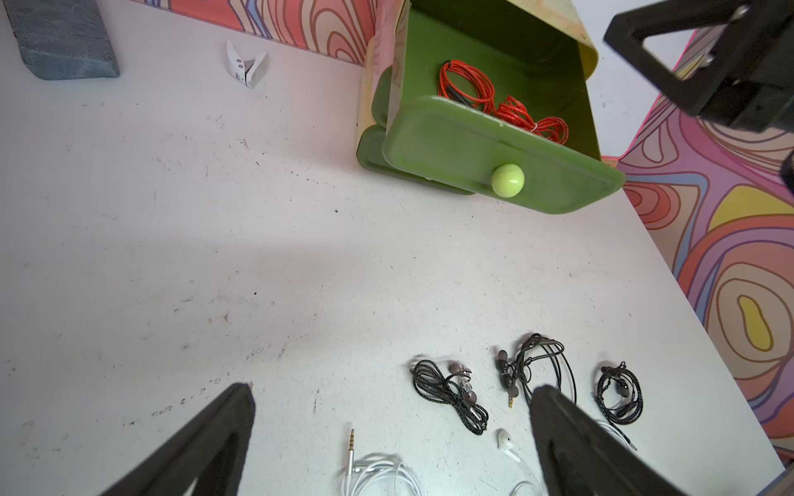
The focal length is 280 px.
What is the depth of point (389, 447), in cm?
25.5
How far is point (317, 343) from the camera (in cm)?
27.0
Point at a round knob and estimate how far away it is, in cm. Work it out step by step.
Pixel: (508, 174)
Edges: (491, 180), (524, 180)
Span in the image = 524 - 491 = 33 px
Real span ≈ 2.4 cm
Depth = focal length · real span / span in the image = 280 · 2.4 / 33 = 20.4 cm
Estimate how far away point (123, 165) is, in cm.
27.5
